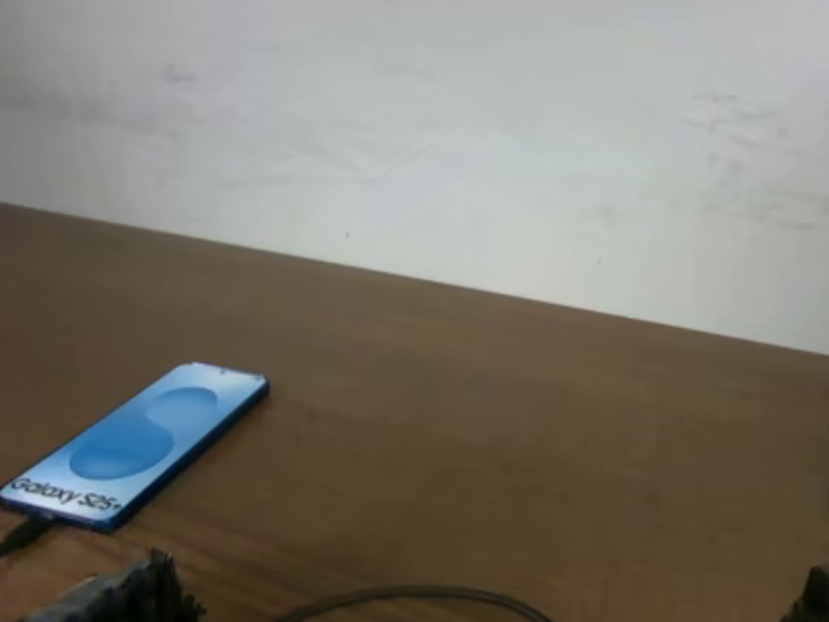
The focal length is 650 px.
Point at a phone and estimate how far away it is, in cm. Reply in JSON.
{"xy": [96, 479], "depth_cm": 35.6}
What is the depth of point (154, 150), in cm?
70.8
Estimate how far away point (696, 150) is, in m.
0.544
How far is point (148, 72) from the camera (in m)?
0.668
